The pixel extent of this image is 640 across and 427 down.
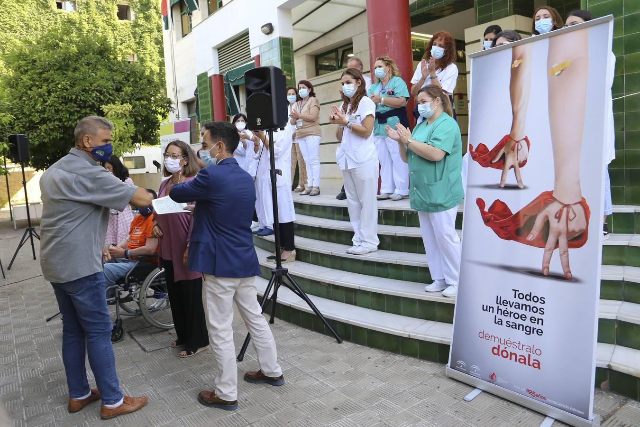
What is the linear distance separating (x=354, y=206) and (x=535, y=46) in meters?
2.60

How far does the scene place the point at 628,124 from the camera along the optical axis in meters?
4.36

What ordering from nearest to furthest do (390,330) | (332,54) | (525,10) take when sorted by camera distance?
(390,330) → (525,10) → (332,54)

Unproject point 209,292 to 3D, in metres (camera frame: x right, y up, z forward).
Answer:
(-0.74, -0.53, 3.21)

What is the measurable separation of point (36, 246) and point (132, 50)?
18858mm

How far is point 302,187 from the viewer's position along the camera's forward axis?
813 cm

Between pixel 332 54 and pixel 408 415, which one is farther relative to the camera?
pixel 332 54

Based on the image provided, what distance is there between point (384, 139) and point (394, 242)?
1754 millimetres

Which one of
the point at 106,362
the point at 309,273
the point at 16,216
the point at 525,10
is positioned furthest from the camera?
the point at 16,216

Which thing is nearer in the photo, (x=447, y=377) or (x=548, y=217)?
(x=548, y=217)

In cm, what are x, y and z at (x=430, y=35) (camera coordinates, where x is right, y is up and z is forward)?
(226, 365, 983)

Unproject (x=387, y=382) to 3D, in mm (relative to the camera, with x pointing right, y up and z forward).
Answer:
(492, -1227, 3488)

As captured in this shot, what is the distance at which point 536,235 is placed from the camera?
2895 millimetres

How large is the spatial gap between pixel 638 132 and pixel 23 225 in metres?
17.2

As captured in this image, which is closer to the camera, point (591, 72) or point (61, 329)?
point (591, 72)

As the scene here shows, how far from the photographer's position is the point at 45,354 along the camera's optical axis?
14.6 ft

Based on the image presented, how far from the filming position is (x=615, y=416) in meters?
2.80

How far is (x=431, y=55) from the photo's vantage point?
547 centimetres

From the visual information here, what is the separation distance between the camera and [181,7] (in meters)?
14.5

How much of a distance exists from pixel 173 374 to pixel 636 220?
4076mm

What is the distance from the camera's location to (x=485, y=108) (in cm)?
320

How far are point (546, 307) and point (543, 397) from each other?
54cm

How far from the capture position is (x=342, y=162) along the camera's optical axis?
5.17m
